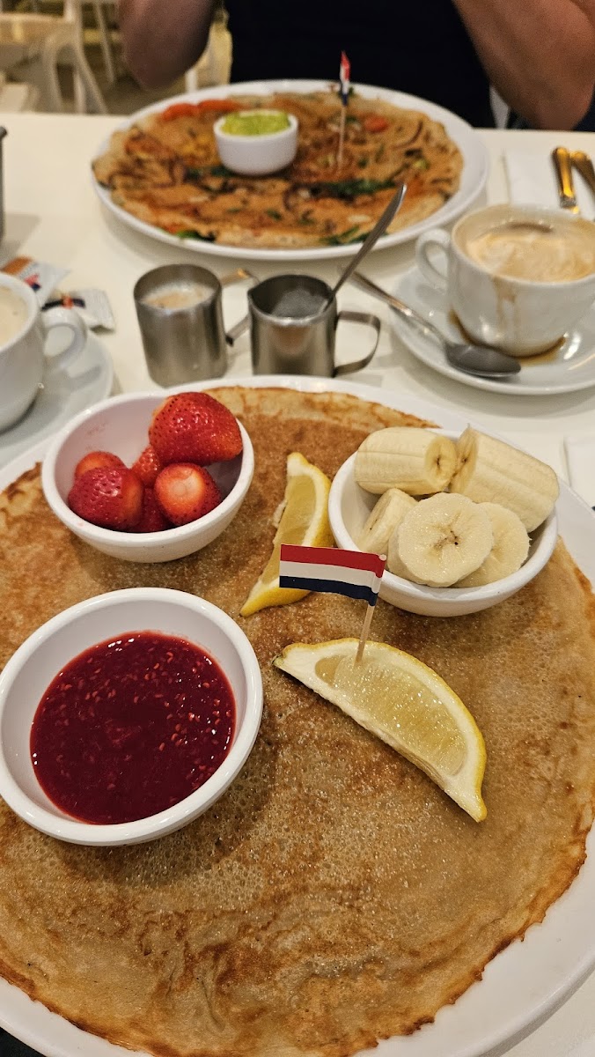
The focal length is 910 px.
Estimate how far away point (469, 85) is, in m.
0.773
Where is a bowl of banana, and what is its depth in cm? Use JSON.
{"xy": [445, 517], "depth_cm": 35.0}
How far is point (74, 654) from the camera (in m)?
0.344
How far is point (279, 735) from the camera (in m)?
0.341
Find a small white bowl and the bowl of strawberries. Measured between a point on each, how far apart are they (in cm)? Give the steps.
Small white bowl: at (422, 595), depth ≈ 34.8 cm
Bowl of strawberries: at (149, 474), depth ≈ 39.5 cm
Gap in the image plane ≈ 12.2 cm
Depth gap = 39.5 - 34.8 = 4.7 cm
Straight-line distance = √(gap in the image plane² + depth gap²) = √(12.2² + 4.7²) = 13.1 cm
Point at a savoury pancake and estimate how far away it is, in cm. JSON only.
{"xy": [293, 195], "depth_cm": 64.3}
